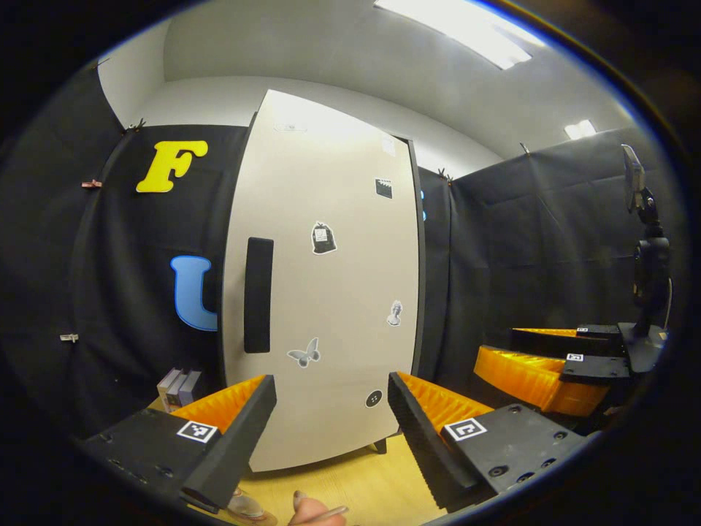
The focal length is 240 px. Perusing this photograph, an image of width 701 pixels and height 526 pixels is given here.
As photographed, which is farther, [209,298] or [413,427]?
[209,298]

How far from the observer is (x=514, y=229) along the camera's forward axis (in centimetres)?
92.5

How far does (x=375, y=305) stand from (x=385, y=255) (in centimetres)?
11.0

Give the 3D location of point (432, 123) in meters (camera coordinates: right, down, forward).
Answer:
(0.749, -1.368, 1.615)

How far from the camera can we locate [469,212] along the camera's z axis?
1169 mm

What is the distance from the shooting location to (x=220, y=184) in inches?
30.78

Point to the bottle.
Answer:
(244, 504)

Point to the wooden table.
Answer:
[367,482]

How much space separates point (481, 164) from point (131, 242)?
2.55m

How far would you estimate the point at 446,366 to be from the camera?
111.3 centimetres

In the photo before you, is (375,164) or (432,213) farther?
(432,213)

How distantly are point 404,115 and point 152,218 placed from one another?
187.7 cm

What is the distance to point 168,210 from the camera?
0.67 metres

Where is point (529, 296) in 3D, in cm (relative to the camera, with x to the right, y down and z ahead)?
(82.2, 16.9, 83.1)

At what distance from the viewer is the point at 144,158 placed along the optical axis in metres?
0.63

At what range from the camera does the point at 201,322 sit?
0.68m

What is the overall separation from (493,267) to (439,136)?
134.0 cm

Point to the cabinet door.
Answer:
[331, 293]

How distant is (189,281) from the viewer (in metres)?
0.68

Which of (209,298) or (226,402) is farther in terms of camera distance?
(209,298)
